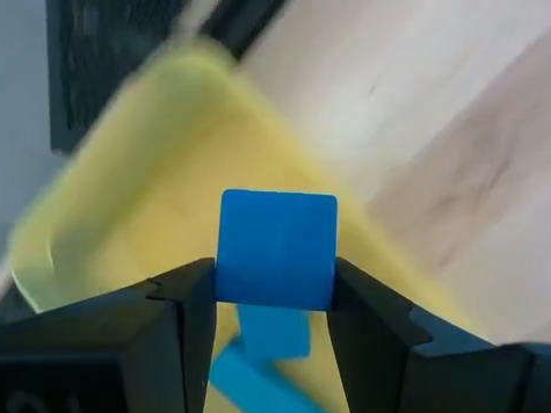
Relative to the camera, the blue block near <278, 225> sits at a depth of 9.6 cm.
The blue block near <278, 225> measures 3.0 cm across.
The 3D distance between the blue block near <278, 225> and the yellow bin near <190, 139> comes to 11.6 cm.
